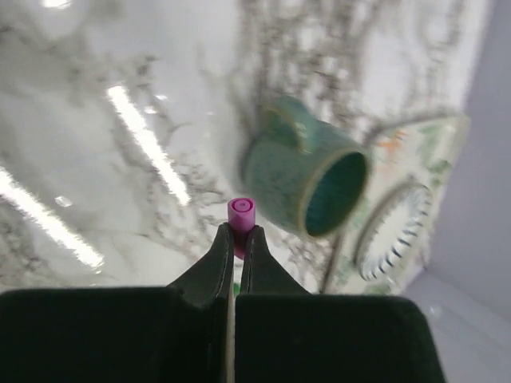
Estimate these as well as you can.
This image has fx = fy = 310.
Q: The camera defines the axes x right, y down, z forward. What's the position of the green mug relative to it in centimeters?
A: (3.7, -1.8, 24.0)
